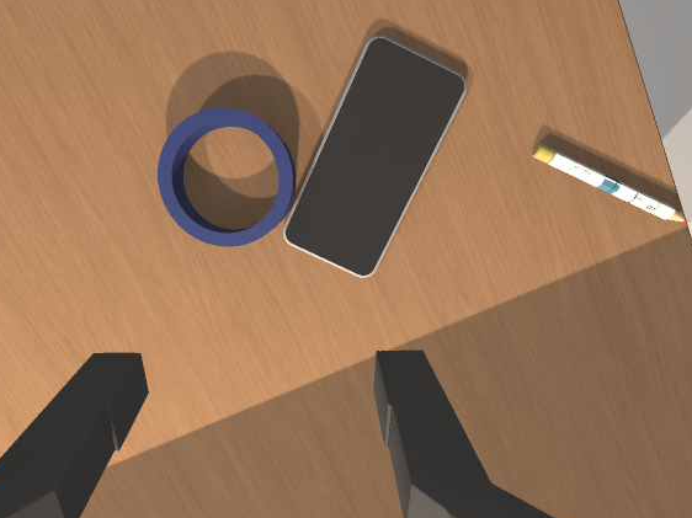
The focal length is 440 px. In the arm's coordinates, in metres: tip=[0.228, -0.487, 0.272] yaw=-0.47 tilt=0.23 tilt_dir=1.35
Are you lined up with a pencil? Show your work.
Pencil: pixel (606, 182)
Going straight down, the gripper lands at: (318, 228)
Error right in the image: about 0.206 m
Error up in the image: about 0.033 m
Image right, in the arm's axes = (cos(yaw), sin(yaw)) = (cos(-0.47), sin(-0.47)) = (0.892, -0.453)
Image up, in the arm's axes = (-sin(yaw), cos(yaw)) = (0.453, 0.892)
Move = error right * image right + error up * image up = 0.206 * (0.892, -0.453) + 0.033 * (0.453, 0.892) = (0.199, -0.064) m
Goal = tip + move = (0.228, -0.487) + (0.199, -0.064) = (0.427, -0.551) m
Length of the move = sqrt(0.199^2 + (-0.064)^2) = 0.209 m
Lined up (within 0.02 m)? 0.209 >= 0.02, so no
